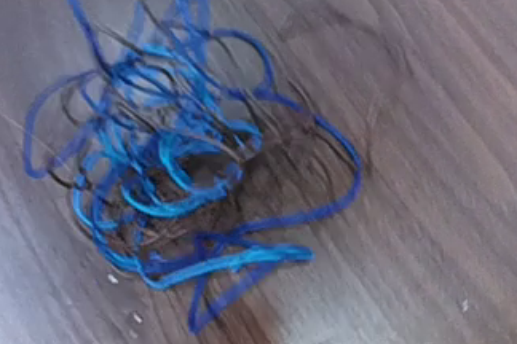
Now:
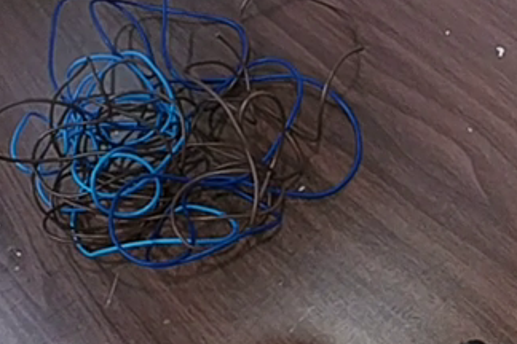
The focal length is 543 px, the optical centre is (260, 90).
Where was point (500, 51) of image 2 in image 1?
out of view
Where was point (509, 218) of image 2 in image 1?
out of view
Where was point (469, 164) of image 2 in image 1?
out of view
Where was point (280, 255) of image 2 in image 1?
out of view
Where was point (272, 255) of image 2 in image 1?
out of view
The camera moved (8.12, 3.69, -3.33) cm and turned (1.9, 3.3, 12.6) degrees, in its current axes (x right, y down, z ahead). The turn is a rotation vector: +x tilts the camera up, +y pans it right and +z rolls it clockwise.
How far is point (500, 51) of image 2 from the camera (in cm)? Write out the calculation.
Match in image 1: out of view, so can't triangulate
Estimated depth: about 28.3 cm
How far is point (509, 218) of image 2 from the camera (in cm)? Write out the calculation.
Match in image 1: out of view, so can't triangulate
Estimated depth: about 23.7 cm
